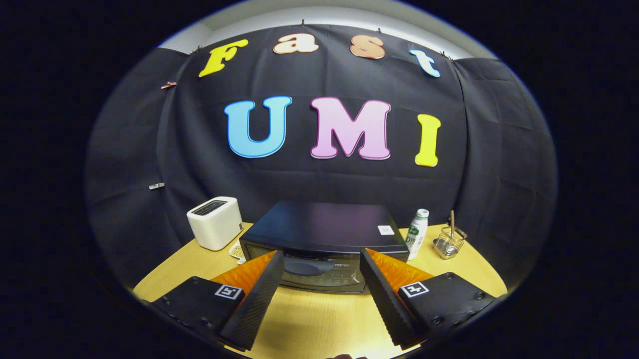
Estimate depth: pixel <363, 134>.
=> 725 millimetres.
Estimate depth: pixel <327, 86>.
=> 653 millimetres.
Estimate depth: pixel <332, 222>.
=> 353 millimetres.
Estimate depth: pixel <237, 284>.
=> 77 millimetres.
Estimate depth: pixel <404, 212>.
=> 839 millimetres.
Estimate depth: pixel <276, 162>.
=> 733 millimetres.
